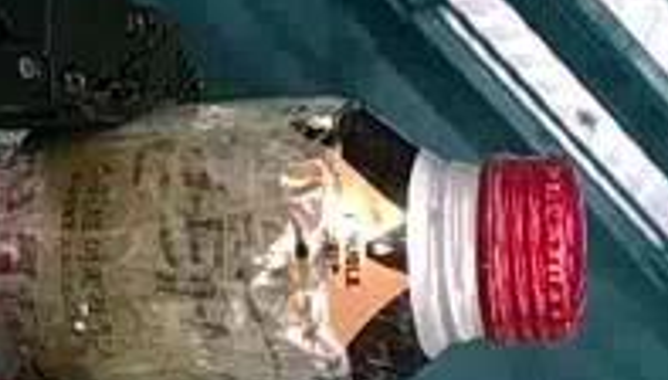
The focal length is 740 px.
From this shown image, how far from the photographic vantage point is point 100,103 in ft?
0.53

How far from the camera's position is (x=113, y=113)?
0.541 ft

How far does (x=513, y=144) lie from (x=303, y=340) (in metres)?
0.22

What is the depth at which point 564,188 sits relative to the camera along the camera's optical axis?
0.455ft

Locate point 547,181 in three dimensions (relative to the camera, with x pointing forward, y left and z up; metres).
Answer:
(0.139, -0.042, 0.002)

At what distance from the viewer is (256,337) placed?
0.14 metres

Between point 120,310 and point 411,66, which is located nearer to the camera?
point 120,310

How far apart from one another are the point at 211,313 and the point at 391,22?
0.22m

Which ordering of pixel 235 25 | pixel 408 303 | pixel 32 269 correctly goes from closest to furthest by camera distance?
1. pixel 408 303
2. pixel 32 269
3. pixel 235 25

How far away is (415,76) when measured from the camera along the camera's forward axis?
1.106 ft

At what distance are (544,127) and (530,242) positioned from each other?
191 millimetres

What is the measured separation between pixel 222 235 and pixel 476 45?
7.63 inches

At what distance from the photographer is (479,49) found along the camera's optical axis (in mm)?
307

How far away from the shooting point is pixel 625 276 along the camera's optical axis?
1.126 feet

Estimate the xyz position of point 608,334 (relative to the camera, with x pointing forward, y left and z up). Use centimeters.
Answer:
(33.8, -13.4, -7.0)

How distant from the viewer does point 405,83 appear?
33.6cm

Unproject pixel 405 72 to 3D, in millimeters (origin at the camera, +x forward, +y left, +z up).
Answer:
(337, -33, 52)

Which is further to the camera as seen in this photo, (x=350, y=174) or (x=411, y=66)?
(x=411, y=66)

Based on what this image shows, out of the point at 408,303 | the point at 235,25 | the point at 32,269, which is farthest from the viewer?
the point at 235,25

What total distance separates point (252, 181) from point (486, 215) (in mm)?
45

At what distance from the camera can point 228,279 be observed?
0.470 feet

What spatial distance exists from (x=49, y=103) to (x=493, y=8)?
175mm

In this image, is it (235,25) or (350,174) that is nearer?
(350,174)
